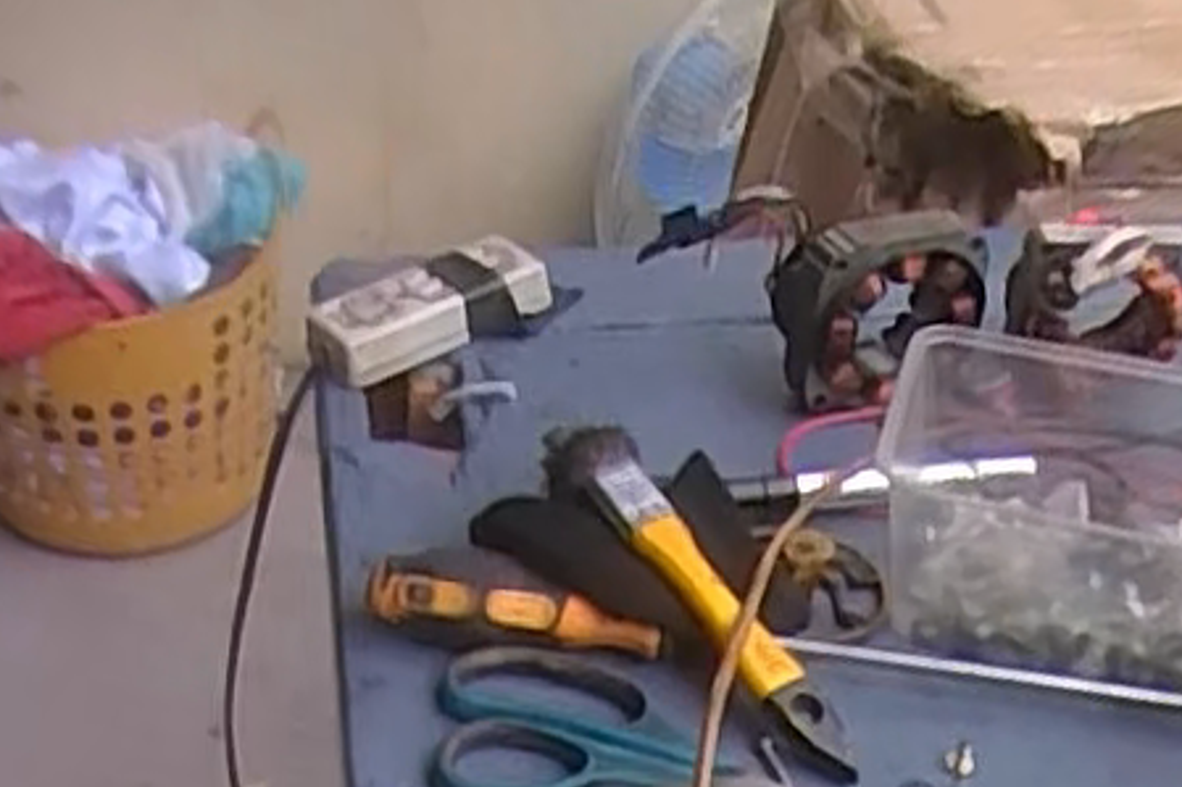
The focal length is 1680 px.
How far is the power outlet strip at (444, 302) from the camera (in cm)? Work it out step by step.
Endpoints: (314, 356), (544, 262)
Physical span ≈ 11.6 cm
Apparent span = √((544 − 314)² + (356 − 262)²) = 248 px
Depth = focal length × physical span ÷ apparent span = 1680 × 11.6 ÷ 248 = 78.6 cm
